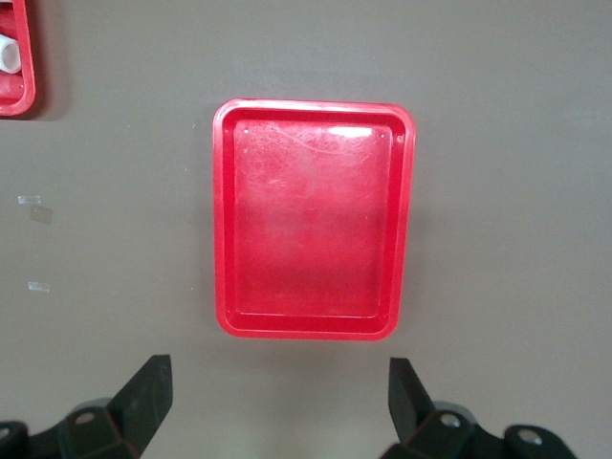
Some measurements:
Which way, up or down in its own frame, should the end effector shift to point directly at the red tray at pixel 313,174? up
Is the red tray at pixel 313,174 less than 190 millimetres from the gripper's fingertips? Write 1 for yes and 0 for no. 0
